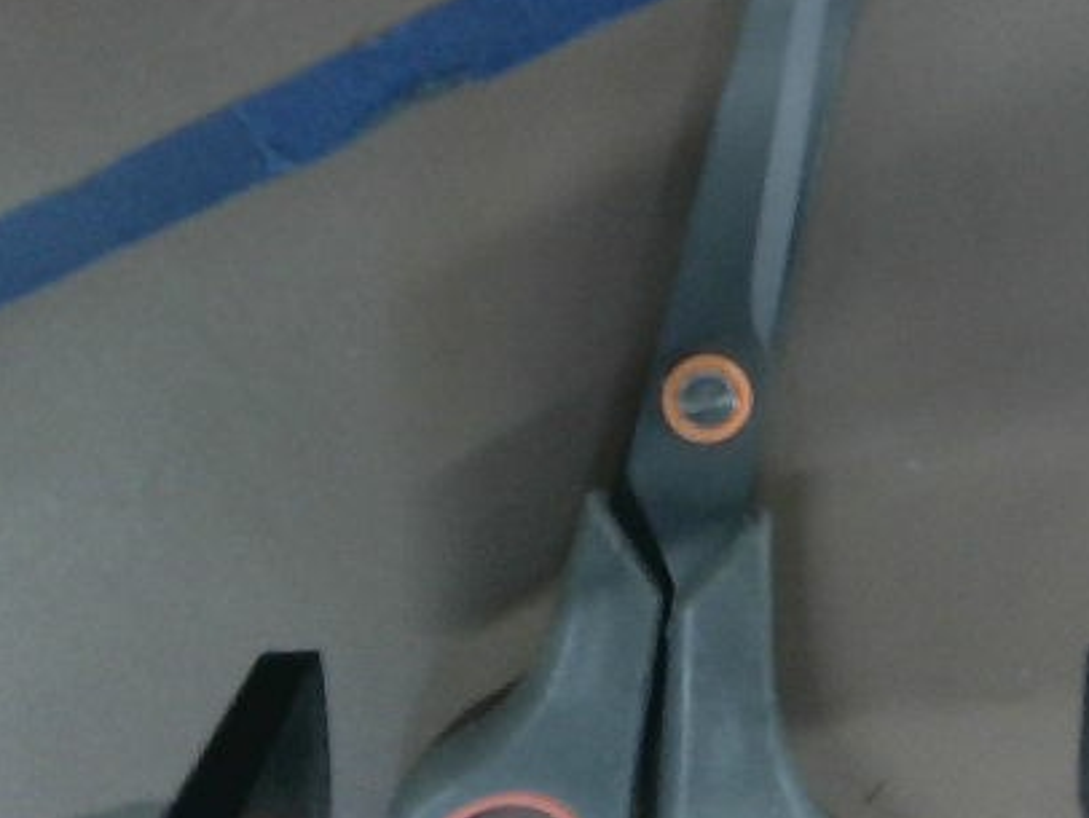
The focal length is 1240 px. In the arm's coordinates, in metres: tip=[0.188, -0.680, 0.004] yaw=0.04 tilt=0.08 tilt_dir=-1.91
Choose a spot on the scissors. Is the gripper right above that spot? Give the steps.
Scissors: at (642, 733)
Spot straight below the gripper: (695, 762)
Offset right in the image: about -0.007 m
Offset up in the image: about 0.002 m
Image right, in the arm's axes = (cos(yaw), sin(yaw)) = (cos(0.04), sin(0.04)) = (0.999, 0.040)
Image up, in the arm's axes = (-sin(yaw), cos(yaw)) = (-0.040, 0.999)
Move = offset right * image right + offset up * image up = -0.007 * (0.999, 0.040) + 0.002 * (-0.040, 0.999) = (-0.007, 0.002) m
Goal = tip + move = (0.188, -0.680) + (-0.007, 0.002) = (0.181, -0.678) m
Length of the move = sqrt((-0.007)^2 + 0.002^2) = 0.007 m
Lined up (within 0.02 m)? 0.007 < 0.02, so yes
